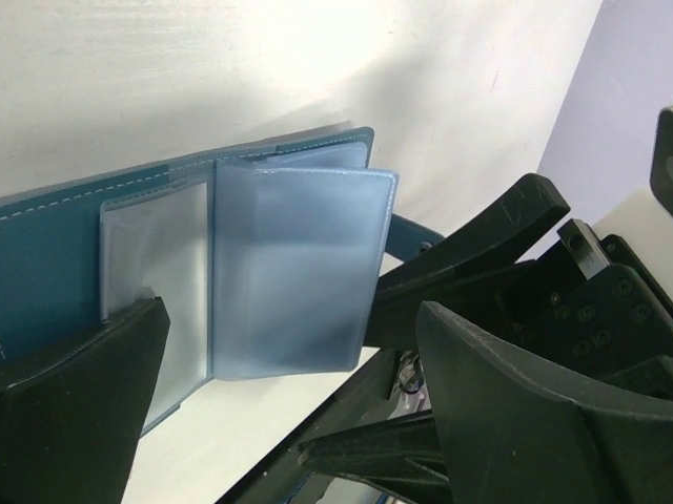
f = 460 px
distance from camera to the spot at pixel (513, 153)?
19.3 in

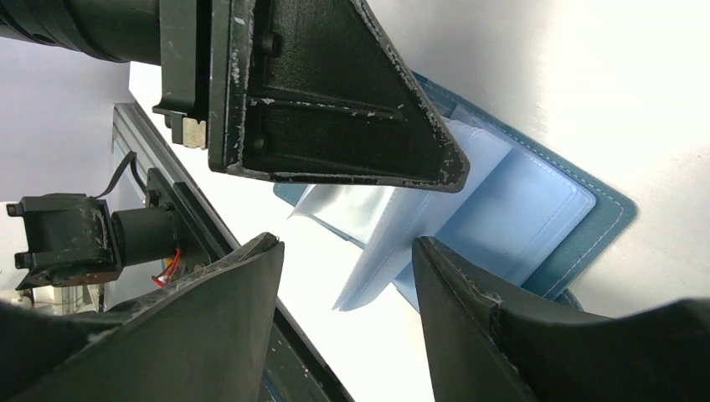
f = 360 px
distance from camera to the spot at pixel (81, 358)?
1.8 in

